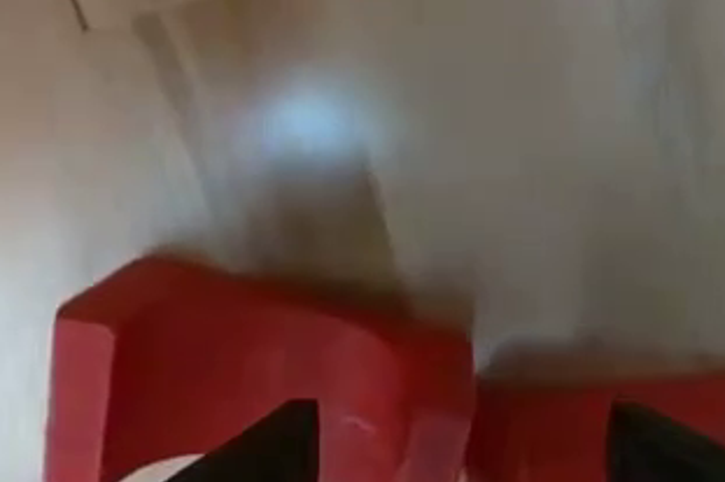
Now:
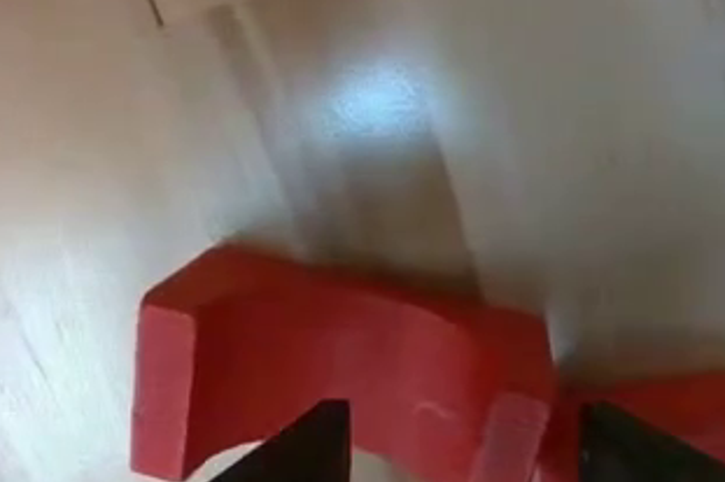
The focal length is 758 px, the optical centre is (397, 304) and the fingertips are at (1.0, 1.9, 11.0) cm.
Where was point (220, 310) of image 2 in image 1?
[141, 323]
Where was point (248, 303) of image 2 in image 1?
[171, 316]
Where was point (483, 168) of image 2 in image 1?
[407, 183]
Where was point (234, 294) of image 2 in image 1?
[156, 306]
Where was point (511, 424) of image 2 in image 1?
[434, 438]
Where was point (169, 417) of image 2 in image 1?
[85, 433]
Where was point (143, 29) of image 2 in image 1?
[66, 33]
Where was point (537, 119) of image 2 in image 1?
[461, 137]
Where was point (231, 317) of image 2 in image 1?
[153, 330]
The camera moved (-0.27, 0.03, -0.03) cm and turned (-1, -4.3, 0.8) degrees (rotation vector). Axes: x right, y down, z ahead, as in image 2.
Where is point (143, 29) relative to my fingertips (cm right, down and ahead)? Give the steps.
In image 1: (66, 33)
Lens distortion: small
Corrected for the turn = (66, 33) rotated by (1, 4.3, -0.8) degrees = (126, 30)
Shift in x = 126 - 143 = -17 px
Pixels from centre = 126 - 397 = -271 px
Depth = (focal length * move right - pixels from centre * move ahead) / shift = (758 * (-0.27) - (-271) * (-0.03)) / (-17) = (-204.66 - 8.13) / (-17) = -212.79 / (-17) = 12.5 cm
Right of the camera = (x - centre x) * depth / focal length = (143 - 397) * 12.5 / 758 = -4.2 cm
Down from the camera = (y - centre y) * depth / focal length = (29 - 304) * 12.5 / 758 = -4.5 cm
Offset = (right, down, depth) - fingertips = (-4.2, -4.5, 12.5) - (1.0, 1.9, 11.0) = (-5.2, -6.4, 1.5) cm
If I closed now, would that point be between the fingertips? no
